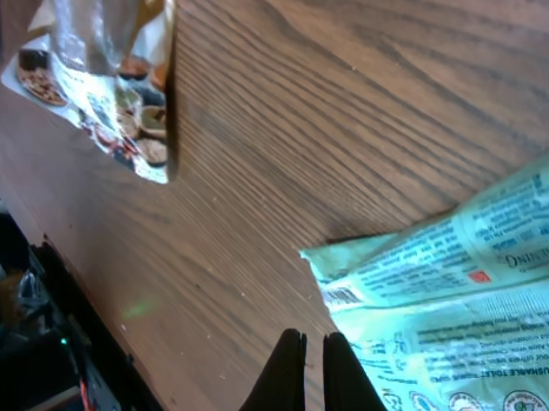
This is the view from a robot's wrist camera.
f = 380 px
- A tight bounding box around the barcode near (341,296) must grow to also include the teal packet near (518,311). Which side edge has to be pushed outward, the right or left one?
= right
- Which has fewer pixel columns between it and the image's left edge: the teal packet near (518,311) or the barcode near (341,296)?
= the barcode
